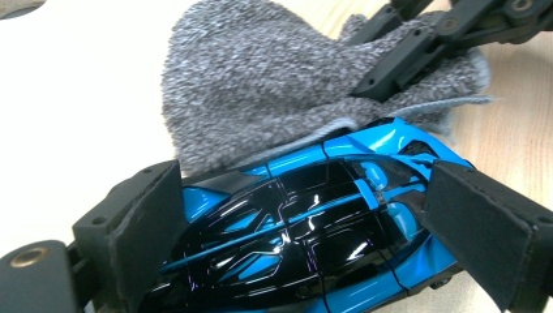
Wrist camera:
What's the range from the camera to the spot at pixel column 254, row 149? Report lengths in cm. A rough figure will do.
12 centimetres
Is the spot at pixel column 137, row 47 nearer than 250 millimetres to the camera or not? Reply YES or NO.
YES
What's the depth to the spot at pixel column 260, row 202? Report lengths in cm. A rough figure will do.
10 centimetres
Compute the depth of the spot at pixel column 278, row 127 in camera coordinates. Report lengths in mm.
121 millimetres
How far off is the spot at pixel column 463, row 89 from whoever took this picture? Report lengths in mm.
124 millimetres
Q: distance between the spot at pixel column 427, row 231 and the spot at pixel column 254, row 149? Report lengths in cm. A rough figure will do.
7 centimetres
